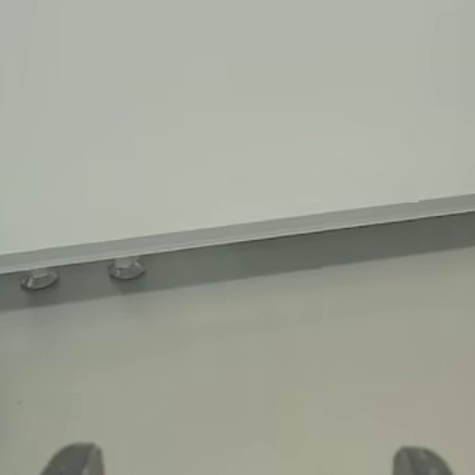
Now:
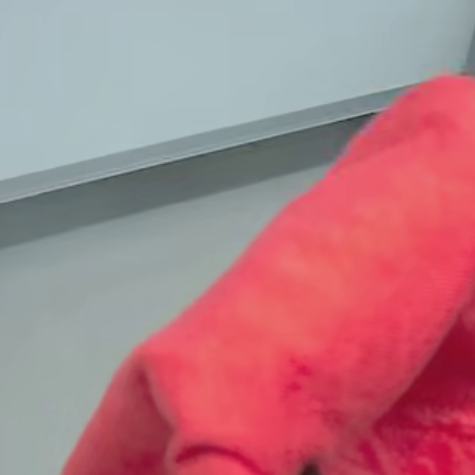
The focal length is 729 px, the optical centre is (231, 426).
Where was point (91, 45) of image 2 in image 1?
[329, 122]
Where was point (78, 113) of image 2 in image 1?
[305, 177]
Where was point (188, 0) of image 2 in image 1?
[416, 92]
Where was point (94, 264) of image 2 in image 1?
[294, 305]
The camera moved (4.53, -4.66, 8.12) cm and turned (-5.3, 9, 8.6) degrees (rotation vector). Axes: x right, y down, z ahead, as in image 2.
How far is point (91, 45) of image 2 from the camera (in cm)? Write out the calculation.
Same point in image 1: (329, 122)
Lens distortion: small
Corrected for the turn = (329, 122) rotated by (5.3, -9, -8.6) degrees = (162, 38)
Shift in x = 162 - 91 = 71 px
Pixels from centre = 162 - 231 = -69 px
Depth = (focal length * move right - pixels from centre * move ahead) / shift = (729 * 4.53 - (-69) * 8.12) / 71 = (3302.37 - (-560.28)) / 71 = 3862.65 / 71 = 54.4 cm
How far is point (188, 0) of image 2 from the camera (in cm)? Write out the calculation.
Same point in image 1: (416, 92)
Lens distortion: small
Corrected for the turn = (416, 92) rotated by (5.3, -9, -8.6) degrees = (246, -1)
Shift in x = 246 - 188 = 58 px
Pixels from centre = 246 - 231 = 15 px
Depth = (focal length * move right - pixels from centre * move ahead) / shift = (729 * 4.53 - 15 * 8.12) / 58 = (3302.37 - 121.8) / 58 = 3180.57 / 58 = 54.8 cm
